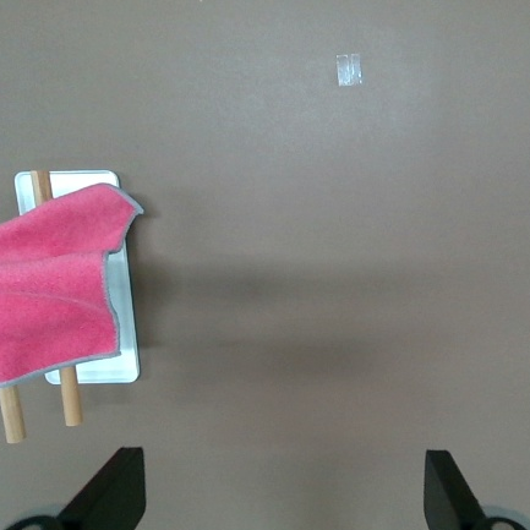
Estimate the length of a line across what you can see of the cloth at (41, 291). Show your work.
True size: about 14.2 cm
Opposite edges: (15, 218), (68, 365)
Size in the image = sqrt((68 - 15)^2 + (365 - 218)^2) = 156 px
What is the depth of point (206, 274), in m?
0.532
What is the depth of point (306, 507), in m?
0.600
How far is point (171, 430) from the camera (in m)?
0.572
